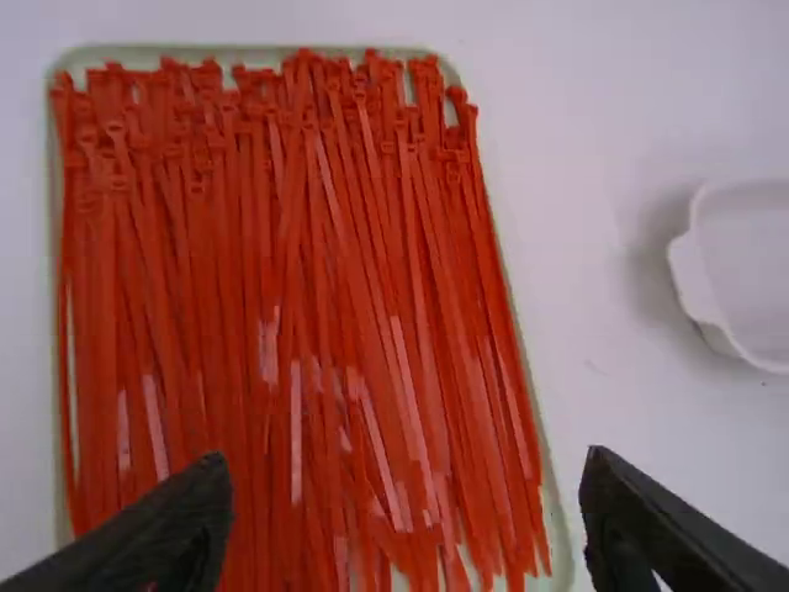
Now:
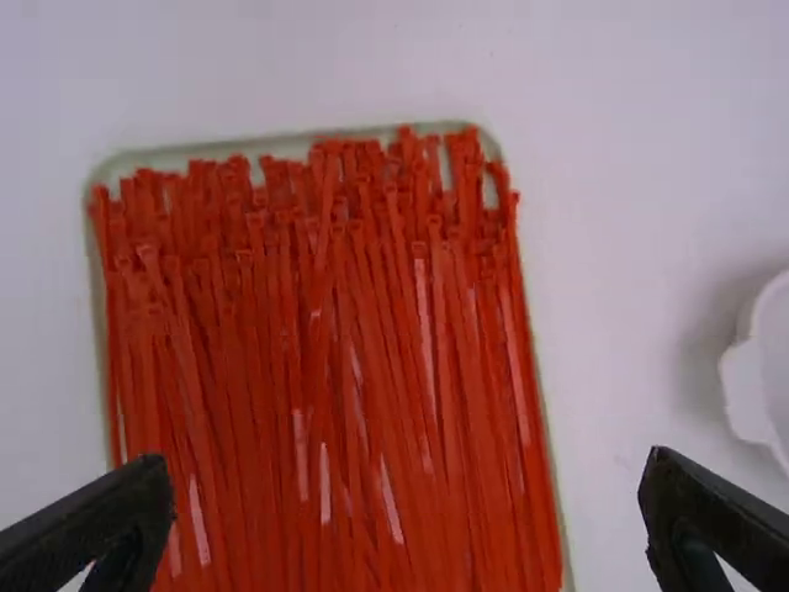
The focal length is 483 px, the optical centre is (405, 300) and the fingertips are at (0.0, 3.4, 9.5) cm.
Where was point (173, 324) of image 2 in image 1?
[137, 202]
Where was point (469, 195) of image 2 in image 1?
[431, 109]
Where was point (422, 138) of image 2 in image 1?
[386, 61]
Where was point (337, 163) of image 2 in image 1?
[308, 73]
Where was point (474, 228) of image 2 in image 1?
[437, 137]
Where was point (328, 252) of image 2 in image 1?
[300, 145]
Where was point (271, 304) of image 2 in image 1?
[243, 187]
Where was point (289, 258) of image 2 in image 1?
[262, 146]
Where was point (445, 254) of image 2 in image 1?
[412, 155]
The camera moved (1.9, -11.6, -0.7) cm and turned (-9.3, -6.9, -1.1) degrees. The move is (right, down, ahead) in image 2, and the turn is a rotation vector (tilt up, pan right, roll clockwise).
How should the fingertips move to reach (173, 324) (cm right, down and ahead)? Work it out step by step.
Same point in image 1: (137, 202)
Lens distortion: small
Without the rotation = (137, 202) rotated by (9.3, 6.9, 1.1) degrees = (201, 120)
Disparity in y = 120 - 324 = -204 px
Pixels from centre = 120 - 300 = -180 px
Depth = (focal length × move down - pixels from centre × move ahead) / disparity = (483 × (-11.6) - (-180) × (-0.7)) / (-204) = (-5602.8 - 126) / (-204) = -5728.8 / (-204) = 28.1 cm
Right of the camera = (x - centre x) × depth / focal length = (173 - 405) × 28.1 / 483 = -13.5 cm
Down from the camera = (y - centre y) × depth / focal length = (324 - 300) × 28.1 / 483 = 1.4 cm
From the fingertips = (right, down, depth) - fingertips = (-13.5, 1.4, 28.1) - (0.0, 3.4, 9.5) = (-13.5, -2.0, 18.6) cm
Would the fingertips close on that exact spot? no
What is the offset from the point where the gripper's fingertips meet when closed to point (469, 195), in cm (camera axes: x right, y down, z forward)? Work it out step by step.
Same point in image 1: (431, 109)
Lens distortion: small
Without the rotation = (431, 109) rotated by (9.3, 6.9, 1.1) degrees = (500, 8)
Disparity in y = 8 - 195 = -187 px
Pixels from centre = 8 - 300 = -292 px
Depth = (focal length × move down - pixels from centre × move ahead) / disparity = (483 × (-11.6) - (-292) × (-0.7)) / (-187) = (-5602.8 - 204.4) / (-187) = -5807.2 / (-187) = 31.1 cm
Right of the camera = (x - centre x) × depth / focal length = (469 - 405) × 31.1 / 483 = 4.1 cm
Down from the camera = (y - centre y) × depth / focal length = (195 - 300) × 31.1 / 483 = -6.8 cm
From the fingertips = (right, down, depth) - fingertips = (4.1, -6.8, 31.1) - (0.0, 3.4, 9.5) = (4.1, -10.2, 21.6) cm
Would the fingertips close on that exact spot? no
